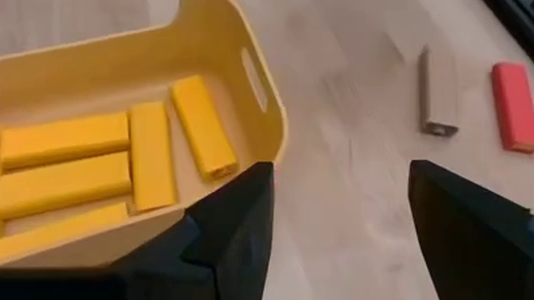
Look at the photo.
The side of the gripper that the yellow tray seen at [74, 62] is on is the left.
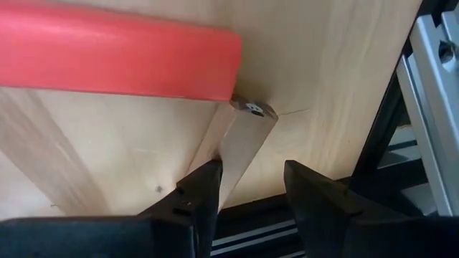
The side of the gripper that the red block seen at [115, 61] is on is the left.
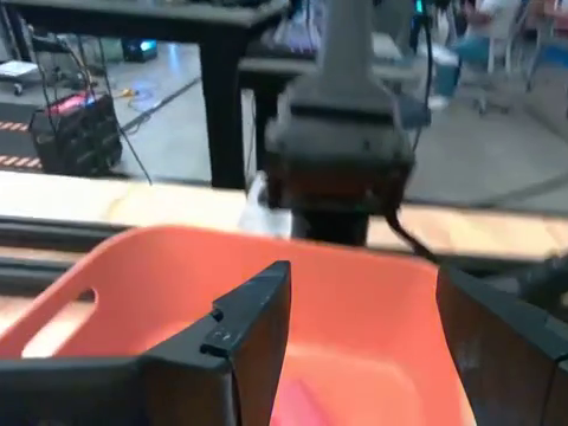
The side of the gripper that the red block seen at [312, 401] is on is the left.
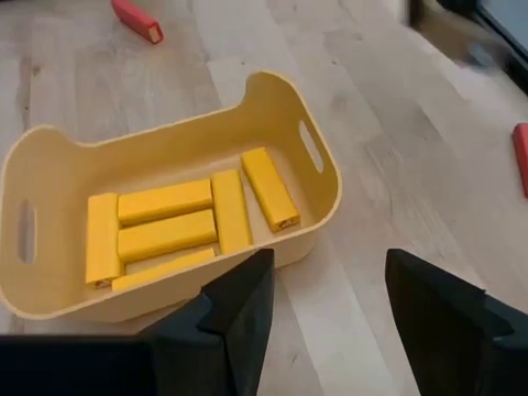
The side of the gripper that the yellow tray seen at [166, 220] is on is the left.
